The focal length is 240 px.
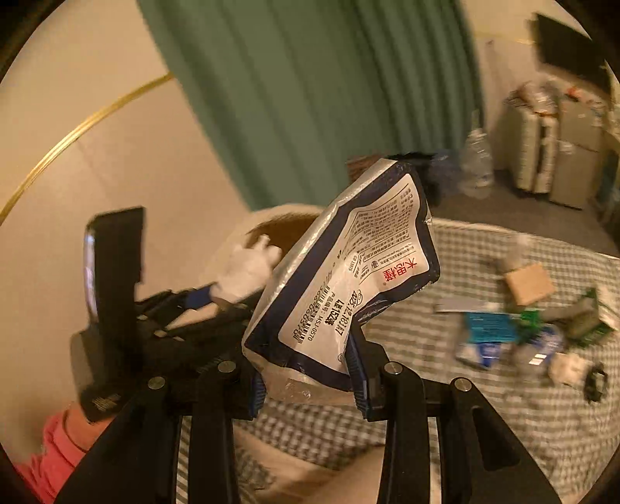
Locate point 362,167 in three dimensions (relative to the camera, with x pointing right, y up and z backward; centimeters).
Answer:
(37.3, 65.2, -157.0)

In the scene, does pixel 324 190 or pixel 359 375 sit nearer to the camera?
pixel 359 375

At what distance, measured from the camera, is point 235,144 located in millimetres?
782

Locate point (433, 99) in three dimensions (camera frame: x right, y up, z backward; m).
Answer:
(0.974, 1.258, -1.380)

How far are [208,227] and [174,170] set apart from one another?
20.2 centimetres

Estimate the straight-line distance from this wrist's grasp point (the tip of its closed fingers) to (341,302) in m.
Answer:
0.036

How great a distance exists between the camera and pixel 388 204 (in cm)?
11.3

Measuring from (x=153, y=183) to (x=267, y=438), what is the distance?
619mm

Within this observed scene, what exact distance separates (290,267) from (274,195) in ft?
3.024

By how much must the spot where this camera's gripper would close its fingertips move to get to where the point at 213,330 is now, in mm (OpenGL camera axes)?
(-62, -8, -10)

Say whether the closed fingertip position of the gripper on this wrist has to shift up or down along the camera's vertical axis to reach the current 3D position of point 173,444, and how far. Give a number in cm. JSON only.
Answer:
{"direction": "down", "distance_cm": 2.0}

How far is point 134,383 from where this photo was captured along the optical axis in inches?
3.27

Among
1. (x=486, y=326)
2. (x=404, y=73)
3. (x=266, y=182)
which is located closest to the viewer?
(x=486, y=326)

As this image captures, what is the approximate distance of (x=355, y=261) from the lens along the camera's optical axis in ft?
0.362

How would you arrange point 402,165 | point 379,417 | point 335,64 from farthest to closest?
1. point 335,64
2. point 402,165
3. point 379,417

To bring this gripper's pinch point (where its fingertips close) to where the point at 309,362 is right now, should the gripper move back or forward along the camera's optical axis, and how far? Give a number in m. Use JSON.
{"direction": "back", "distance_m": 0.041}

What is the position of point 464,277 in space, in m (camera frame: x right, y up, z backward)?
(0.307, -0.034, -0.400)

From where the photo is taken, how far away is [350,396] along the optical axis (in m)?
0.100

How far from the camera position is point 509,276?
0.330m

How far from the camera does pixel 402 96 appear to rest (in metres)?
1.503

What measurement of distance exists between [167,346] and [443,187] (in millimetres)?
1698

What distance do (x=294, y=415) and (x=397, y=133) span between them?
211.8 cm

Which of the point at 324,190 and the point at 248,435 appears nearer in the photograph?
the point at 248,435

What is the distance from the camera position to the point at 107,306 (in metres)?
0.078

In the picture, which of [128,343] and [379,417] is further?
[128,343]

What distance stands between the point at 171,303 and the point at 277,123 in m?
0.920

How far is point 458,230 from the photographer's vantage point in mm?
458
